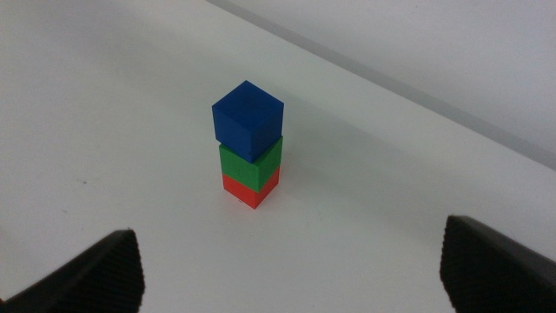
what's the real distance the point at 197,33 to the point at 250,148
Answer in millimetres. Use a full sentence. From the point at 197,33 to the point at 250,148 it is 355 mm.
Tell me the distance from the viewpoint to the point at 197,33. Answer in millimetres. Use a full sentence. The picture puts the point at 197,33 at a depth of 664 mm.
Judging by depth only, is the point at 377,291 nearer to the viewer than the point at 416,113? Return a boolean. true
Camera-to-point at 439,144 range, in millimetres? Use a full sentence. Seen from the camera, the point at 439,144 lies at a depth of 558 mm.
